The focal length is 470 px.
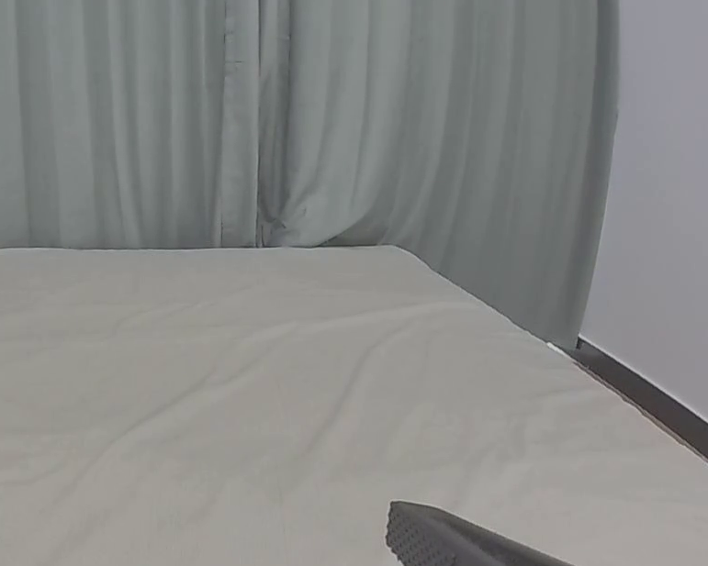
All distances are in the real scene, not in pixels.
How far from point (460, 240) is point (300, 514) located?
4.391ft

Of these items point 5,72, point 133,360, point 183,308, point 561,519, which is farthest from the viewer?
point 5,72

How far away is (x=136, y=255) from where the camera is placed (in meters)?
1.239

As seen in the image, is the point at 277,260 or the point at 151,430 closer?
the point at 151,430

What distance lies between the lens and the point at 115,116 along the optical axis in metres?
1.189

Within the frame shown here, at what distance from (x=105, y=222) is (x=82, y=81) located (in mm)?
438

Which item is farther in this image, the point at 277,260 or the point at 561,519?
the point at 277,260

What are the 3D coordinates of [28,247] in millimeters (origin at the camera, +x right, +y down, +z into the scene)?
(-994, -112, 1235)

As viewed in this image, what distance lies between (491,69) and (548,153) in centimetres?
34.1

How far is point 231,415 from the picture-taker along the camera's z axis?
60.7 centimetres

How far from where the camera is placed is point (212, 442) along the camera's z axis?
54.2 centimetres

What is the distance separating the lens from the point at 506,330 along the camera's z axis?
3.470 ft

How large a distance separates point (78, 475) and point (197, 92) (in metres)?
1.168

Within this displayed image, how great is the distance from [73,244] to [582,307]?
71.41 inches

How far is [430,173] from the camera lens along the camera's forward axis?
1.553 m

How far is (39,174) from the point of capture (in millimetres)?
1183

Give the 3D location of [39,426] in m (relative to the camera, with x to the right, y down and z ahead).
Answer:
(-0.380, 0.189, 0.492)

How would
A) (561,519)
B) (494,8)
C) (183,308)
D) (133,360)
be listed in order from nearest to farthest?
(561,519) → (133,360) → (183,308) → (494,8)

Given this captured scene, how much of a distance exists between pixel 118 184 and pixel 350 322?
81.8 centimetres

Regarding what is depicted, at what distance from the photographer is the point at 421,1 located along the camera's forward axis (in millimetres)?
1377

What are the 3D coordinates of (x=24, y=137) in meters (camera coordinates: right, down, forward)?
(-0.944, -0.449, 1.137)

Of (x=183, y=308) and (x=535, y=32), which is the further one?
(x=535, y=32)

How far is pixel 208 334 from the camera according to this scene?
0.829m
